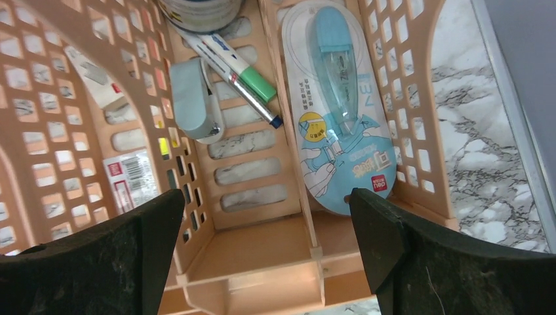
From the camera, how far is the peach organizer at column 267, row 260? Reply in plain English.

Its depth is about 176 millimetres.

